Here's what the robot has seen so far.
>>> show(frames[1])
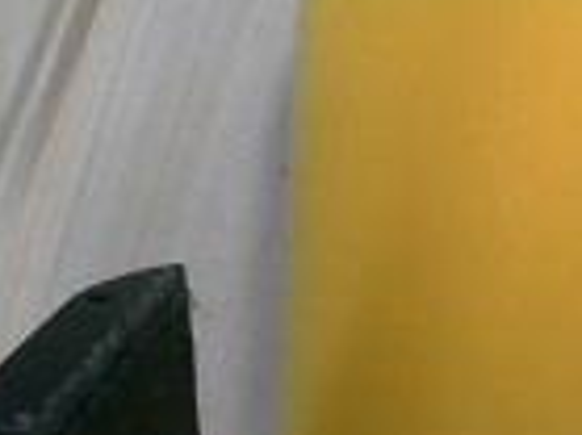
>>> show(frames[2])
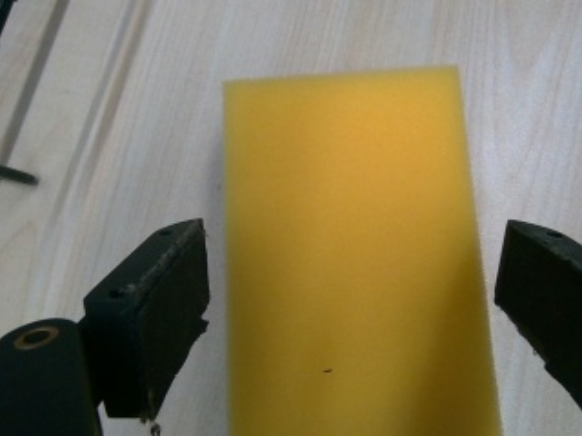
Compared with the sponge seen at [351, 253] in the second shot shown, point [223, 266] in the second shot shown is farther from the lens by 3 centimetres.
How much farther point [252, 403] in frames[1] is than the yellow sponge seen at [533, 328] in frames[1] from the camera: 4 centimetres.
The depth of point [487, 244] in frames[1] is 12 centimetres.
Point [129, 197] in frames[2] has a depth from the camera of 15 centimetres.
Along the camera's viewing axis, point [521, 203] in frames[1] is 12 centimetres out.
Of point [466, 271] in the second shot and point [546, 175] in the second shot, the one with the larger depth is point [546, 175] in the second shot.
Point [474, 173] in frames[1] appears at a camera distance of 13 centimetres.
